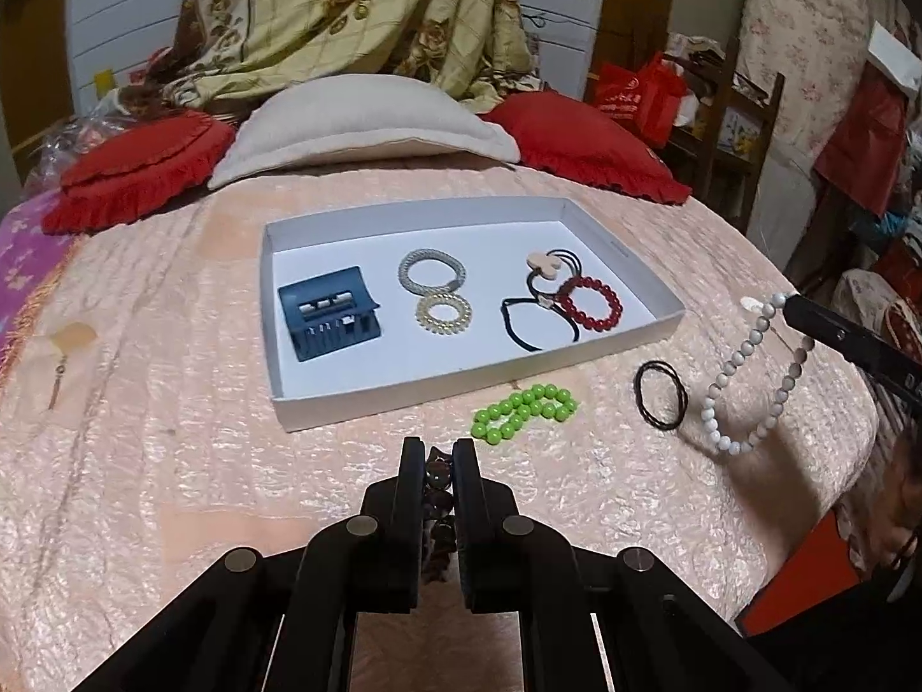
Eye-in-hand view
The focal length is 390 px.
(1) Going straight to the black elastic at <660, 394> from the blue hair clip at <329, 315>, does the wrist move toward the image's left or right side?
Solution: Right
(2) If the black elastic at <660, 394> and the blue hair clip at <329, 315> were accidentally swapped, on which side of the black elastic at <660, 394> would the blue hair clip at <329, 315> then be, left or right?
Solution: Right
